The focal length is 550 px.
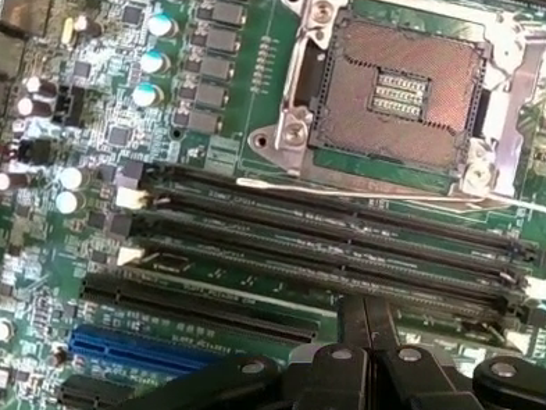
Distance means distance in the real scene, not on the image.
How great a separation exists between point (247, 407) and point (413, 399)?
1.18 inches

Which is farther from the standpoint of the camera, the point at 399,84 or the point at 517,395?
the point at 399,84

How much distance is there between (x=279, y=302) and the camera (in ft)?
0.681

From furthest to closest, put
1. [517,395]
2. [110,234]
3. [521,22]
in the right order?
[110,234] → [521,22] → [517,395]

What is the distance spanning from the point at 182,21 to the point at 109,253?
9.3 cm

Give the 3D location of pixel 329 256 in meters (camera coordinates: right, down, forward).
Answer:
(0.022, 0.019, 0.207)

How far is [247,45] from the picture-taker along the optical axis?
204 mm

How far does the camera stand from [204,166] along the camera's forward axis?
21.1 centimetres

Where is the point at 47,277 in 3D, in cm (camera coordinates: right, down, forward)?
(-8.7, 2.8, 22.2)

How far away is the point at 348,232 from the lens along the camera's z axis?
205mm

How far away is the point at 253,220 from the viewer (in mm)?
206

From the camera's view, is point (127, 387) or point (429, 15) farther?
point (127, 387)

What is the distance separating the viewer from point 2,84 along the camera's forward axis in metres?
0.210

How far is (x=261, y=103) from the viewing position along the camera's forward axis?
0.675ft

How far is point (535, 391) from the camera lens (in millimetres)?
95

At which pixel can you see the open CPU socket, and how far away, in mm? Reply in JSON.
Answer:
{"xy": [395, 92], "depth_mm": 199}

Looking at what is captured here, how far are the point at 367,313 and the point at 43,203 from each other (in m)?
0.140
